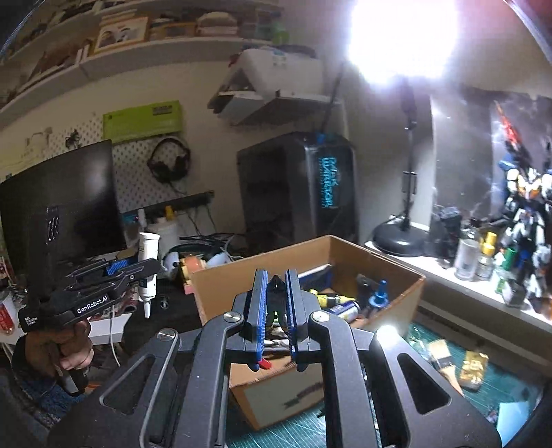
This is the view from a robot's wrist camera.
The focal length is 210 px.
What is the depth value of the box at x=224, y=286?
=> 415 mm
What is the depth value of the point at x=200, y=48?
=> 687 mm
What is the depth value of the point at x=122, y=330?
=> 399 mm
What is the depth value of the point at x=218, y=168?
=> 946 mm
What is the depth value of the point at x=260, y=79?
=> 492 mm
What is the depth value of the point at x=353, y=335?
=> 66 mm
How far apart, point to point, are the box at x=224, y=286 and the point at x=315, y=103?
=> 560 mm
